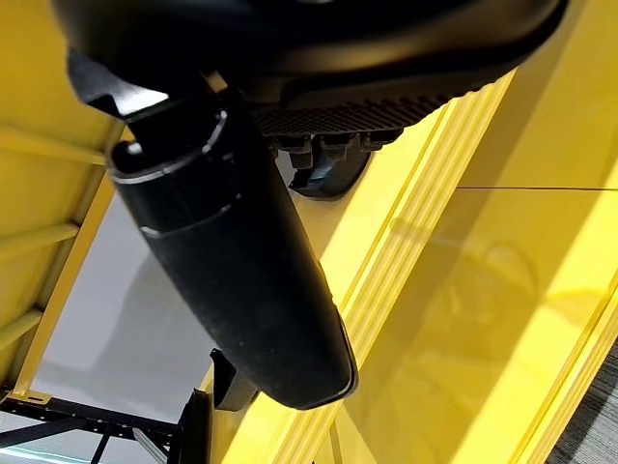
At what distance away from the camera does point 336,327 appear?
85 mm

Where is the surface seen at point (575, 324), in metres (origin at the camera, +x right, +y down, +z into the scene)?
(0.366, 0.113, 0.394)

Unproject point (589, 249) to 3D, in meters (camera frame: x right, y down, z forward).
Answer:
(0.404, 0.013, 0.414)

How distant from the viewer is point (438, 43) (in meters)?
0.049

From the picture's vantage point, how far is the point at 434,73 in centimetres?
5.6

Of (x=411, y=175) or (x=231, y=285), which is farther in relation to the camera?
(x=411, y=175)

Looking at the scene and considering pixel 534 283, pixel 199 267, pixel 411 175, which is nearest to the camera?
pixel 199 267

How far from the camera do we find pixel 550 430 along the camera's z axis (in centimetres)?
34.2

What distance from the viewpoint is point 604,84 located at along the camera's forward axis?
0.501 metres

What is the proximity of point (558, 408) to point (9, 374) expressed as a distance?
3.486 ft

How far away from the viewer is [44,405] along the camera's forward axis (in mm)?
715

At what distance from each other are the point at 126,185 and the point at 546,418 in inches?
19.19

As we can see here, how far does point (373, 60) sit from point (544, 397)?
1.664 feet

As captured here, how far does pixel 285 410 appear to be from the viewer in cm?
27.3

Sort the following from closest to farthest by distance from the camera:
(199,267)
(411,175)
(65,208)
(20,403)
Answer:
1. (199,267)
2. (411,175)
3. (65,208)
4. (20,403)

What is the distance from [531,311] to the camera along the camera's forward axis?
0.457m

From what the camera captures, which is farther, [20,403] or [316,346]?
[20,403]

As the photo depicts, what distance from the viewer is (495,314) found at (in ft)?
1.684

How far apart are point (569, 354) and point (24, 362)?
104.7 centimetres

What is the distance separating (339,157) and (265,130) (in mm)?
51

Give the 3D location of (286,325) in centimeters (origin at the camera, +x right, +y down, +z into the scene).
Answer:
(-0.5, 2.1, 7.3)

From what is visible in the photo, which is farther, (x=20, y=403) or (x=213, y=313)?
(x=20, y=403)
